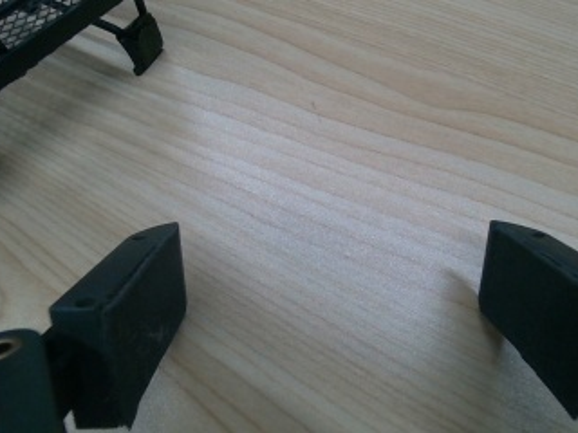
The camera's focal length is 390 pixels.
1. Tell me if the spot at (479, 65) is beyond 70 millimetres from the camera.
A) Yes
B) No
A) Yes
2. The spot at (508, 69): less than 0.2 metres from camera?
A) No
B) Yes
B) Yes
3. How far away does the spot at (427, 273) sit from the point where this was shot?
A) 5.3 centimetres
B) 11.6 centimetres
B) 11.6 centimetres
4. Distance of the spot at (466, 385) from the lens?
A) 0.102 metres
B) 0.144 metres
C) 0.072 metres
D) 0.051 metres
A) 0.102 metres
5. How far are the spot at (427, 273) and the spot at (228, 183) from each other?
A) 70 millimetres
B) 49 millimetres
A) 70 millimetres
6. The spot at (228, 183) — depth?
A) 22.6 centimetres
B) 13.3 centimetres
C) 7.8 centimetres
B) 13.3 centimetres
